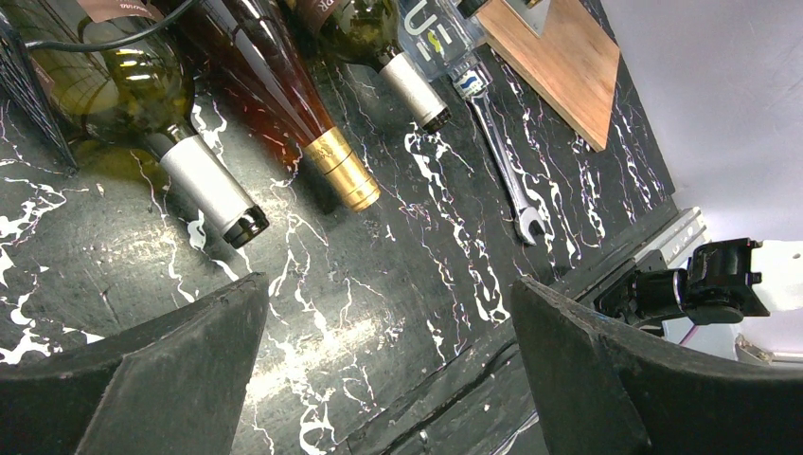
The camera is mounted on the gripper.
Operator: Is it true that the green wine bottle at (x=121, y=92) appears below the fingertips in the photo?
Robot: No.
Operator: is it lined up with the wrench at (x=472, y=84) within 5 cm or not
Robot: No.
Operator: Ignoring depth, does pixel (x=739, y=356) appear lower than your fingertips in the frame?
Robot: Yes.
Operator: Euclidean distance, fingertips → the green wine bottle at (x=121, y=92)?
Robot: Approximately 18.5 cm.
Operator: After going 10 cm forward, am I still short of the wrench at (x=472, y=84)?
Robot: Yes.
